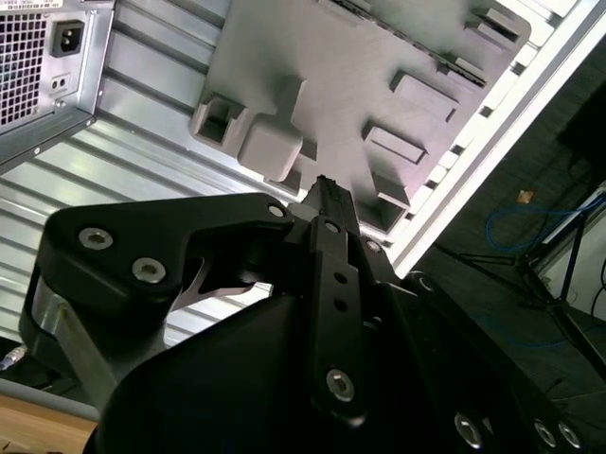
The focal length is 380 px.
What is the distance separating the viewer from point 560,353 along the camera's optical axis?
65.18 inches

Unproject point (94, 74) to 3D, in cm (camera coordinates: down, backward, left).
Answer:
(-12.7, -31.4, 17.6)

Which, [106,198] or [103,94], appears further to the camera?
[106,198]

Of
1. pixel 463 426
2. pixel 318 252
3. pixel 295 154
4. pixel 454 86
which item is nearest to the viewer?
pixel 463 426

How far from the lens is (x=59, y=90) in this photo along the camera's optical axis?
293 millimetres

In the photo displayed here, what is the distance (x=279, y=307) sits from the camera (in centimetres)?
8.7

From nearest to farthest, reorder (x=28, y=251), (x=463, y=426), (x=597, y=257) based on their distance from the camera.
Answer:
(x=463, y=426), (x=28, y=251), (x=597, y=257)

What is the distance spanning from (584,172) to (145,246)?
1466 millimetres

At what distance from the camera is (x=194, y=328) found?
1.587 ft

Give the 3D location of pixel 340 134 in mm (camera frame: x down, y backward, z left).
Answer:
(-80, -335, -34)

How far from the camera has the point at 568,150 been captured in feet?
3.810

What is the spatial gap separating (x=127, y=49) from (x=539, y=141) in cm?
122.3

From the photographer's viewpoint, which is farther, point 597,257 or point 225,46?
point 597,257

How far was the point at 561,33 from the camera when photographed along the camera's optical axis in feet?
0.958

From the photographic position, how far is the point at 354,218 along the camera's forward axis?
146mm

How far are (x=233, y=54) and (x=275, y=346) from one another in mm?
286

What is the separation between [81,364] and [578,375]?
7.352 ft

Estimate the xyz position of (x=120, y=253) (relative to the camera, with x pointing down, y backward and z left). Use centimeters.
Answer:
(0.6, -7.6, 3.7)

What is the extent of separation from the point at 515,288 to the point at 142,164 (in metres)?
1.142

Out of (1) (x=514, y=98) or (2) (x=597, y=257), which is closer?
(1) (x=514, y=98)

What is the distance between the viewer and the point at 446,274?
4.678ft

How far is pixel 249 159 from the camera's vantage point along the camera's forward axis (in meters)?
0.203

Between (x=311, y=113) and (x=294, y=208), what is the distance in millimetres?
210
